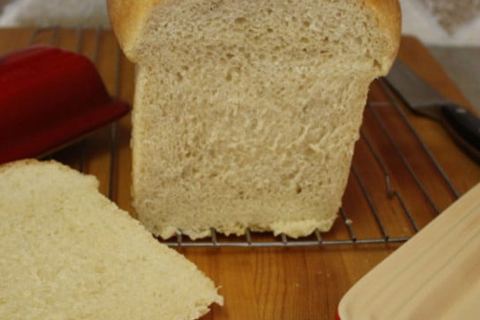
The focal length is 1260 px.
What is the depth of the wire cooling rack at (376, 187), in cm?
71.8
